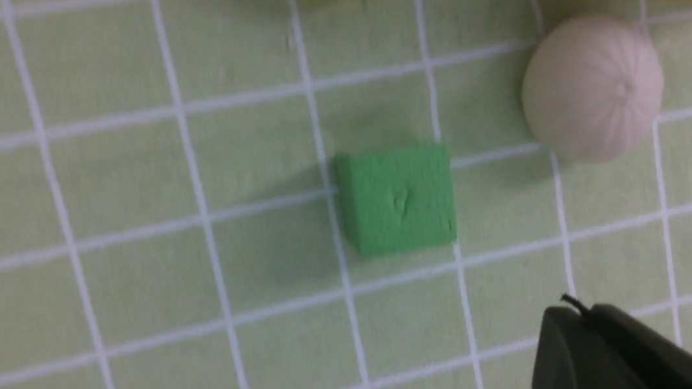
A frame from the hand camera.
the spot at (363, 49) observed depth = 22.8 cm
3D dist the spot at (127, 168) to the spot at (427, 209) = 11.0 cm
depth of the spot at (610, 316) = 10.8 cm
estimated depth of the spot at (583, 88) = 21.3 cm
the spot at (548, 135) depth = 22.9 cm
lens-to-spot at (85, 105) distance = 21.2 cm
